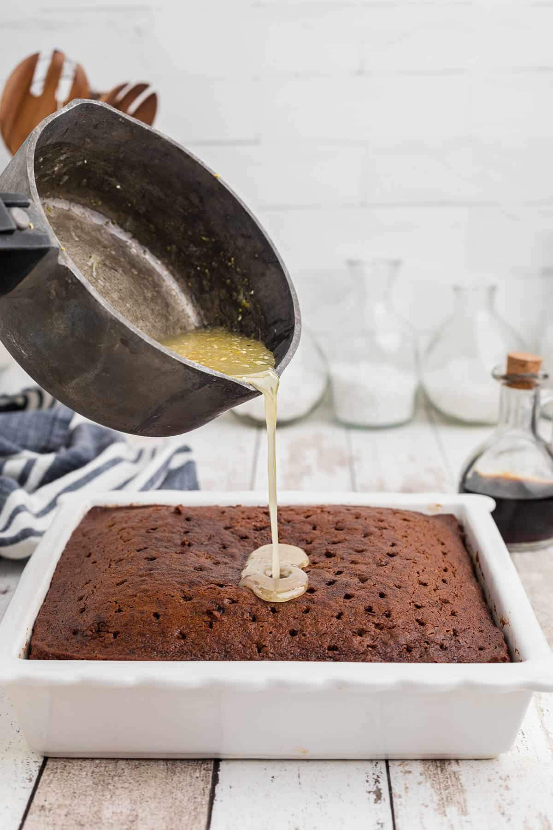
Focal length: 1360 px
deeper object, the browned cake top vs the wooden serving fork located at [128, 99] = wooden serving fork
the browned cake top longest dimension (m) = 0.29
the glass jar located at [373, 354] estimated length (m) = 0.18
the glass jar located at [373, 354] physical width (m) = 0.09
